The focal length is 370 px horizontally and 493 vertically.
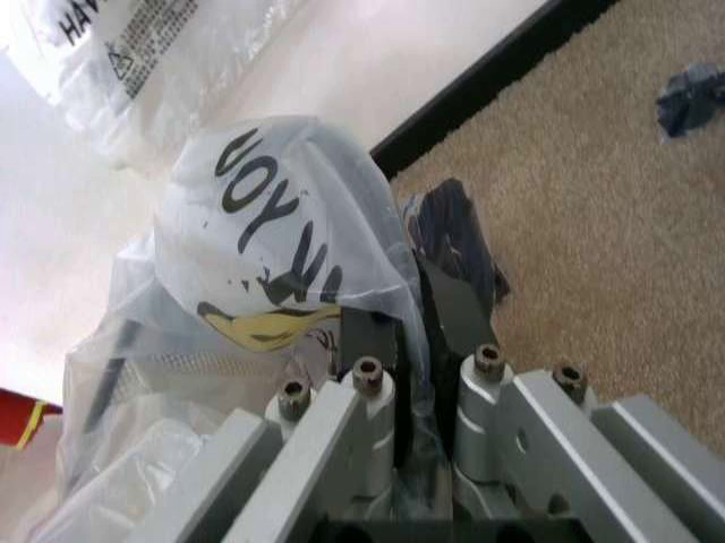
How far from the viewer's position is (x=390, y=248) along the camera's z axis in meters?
0.116

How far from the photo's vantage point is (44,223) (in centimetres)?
50.6

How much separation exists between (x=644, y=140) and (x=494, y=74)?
169mm

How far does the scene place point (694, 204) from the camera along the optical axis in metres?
0.305

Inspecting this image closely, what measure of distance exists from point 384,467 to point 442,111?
1.417ft

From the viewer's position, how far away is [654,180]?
329 mm

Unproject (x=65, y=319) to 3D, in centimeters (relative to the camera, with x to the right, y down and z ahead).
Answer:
(-51.6, 6.1, 63.9)

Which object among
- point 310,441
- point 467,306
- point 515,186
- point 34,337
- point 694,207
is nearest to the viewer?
point 310,441

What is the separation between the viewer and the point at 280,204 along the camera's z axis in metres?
0.118

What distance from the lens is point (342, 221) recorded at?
11.2 centimetres

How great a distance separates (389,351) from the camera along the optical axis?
0.332 ft

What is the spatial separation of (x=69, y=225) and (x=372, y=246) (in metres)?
0.578

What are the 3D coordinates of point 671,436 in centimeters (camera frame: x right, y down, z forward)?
(5.8, 2.3, 6.8)

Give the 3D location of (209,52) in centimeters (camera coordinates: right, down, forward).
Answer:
(-15.4, -17.1, 37.6)

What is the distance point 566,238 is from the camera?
0.358 m

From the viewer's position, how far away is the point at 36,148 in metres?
0.437

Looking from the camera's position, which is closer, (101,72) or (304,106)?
(101,72)

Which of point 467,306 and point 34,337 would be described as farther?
point 34,337

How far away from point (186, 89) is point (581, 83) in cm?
42.9

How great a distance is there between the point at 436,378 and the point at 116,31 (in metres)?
0.382

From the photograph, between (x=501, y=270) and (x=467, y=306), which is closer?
(x=467, y=306)

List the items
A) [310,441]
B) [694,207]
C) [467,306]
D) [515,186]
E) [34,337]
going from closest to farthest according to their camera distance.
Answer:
[310,441], [467,306], [694,207], [515,186], [34,337]

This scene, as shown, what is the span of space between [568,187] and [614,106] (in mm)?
78
